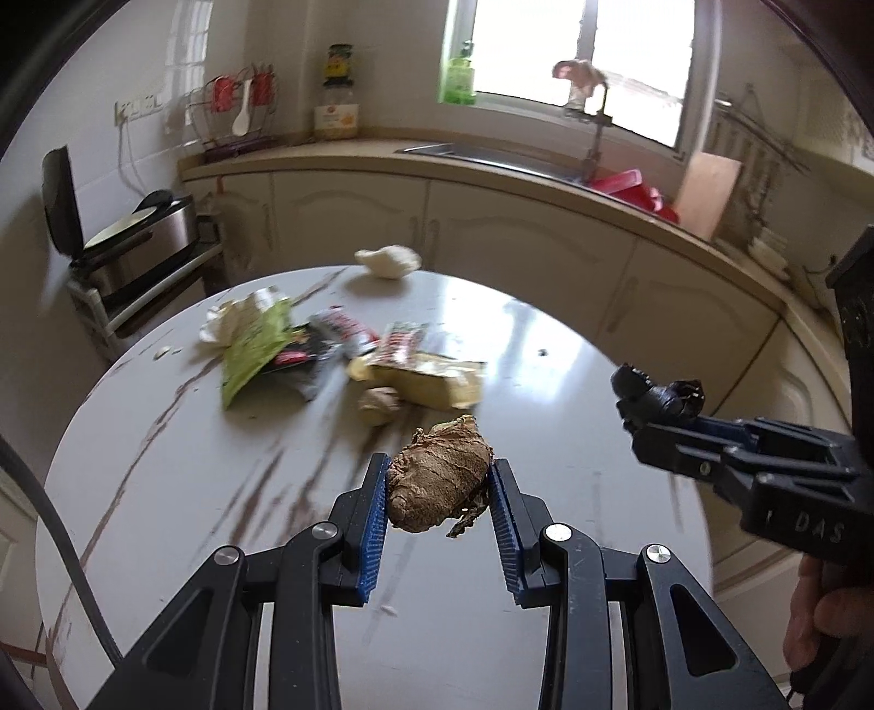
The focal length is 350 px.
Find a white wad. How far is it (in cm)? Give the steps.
Location: (388, 262)
Edges: (365, 267), (421, 258)
Span in pixels = sqrt((421 - 365)^2 + (267 - 258)^2) = 57 px
Actual span ≈ 6.9 cm
Distance from the camera = focal length * actual span / span in pixels = 350 * 6.9 / 57 = 42.4 cm
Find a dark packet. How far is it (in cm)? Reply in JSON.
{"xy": [303, 357], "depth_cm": 26.8}
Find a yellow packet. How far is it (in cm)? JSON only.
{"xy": [431, 382], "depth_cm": 25.8}
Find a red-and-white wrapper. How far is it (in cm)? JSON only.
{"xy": [401, 341], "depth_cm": 30.9}
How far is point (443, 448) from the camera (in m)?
0.119
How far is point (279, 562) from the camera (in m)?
0.065
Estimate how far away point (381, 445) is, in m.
0.241
